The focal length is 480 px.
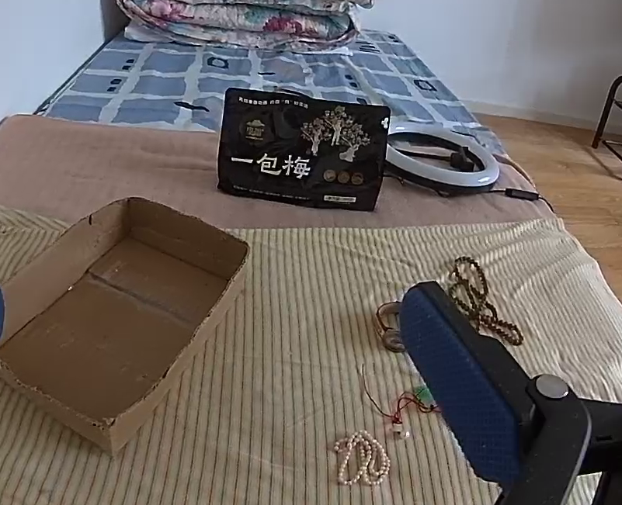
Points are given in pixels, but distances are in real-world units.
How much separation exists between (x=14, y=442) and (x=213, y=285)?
0.273 metres

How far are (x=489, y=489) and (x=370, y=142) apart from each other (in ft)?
1.554

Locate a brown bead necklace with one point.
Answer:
[480, 301]

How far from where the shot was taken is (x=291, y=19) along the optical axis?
1271 millimetres

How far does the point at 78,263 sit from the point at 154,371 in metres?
0.154

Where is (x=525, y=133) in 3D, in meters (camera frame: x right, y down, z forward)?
(0.995, -0.472, 1.983)

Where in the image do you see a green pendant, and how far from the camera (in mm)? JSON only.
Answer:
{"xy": [408, 405], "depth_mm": 454}

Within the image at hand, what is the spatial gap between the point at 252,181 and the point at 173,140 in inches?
7.72

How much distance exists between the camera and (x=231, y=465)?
0.376 metres

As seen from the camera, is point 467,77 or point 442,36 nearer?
point 442,36

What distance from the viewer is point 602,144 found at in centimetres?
203.9

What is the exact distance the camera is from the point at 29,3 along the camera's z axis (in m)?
0.686

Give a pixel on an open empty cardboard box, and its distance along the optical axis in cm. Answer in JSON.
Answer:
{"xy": [118, 323], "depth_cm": 45.3}

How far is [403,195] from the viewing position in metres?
0.754

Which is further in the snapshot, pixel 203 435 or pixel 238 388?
pixel 238 388

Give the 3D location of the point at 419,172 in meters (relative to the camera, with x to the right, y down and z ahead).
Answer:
(0.179, -0.122, 0.760)

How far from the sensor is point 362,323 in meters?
0.529

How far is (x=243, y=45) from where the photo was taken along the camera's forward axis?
128.8cm

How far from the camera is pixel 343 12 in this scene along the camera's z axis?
1.267m

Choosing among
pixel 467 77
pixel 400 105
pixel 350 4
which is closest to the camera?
pixel 400 105

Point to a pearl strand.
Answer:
(359,458)
